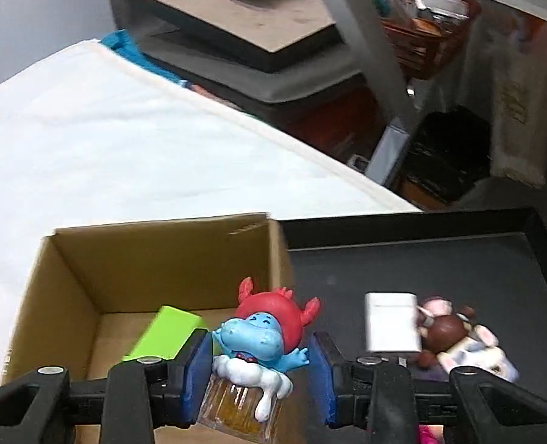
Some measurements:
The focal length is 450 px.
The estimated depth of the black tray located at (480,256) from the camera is 34.7 cm.
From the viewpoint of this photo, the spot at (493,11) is 58.8 cm away.
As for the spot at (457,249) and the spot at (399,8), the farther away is the spot at (399,8).
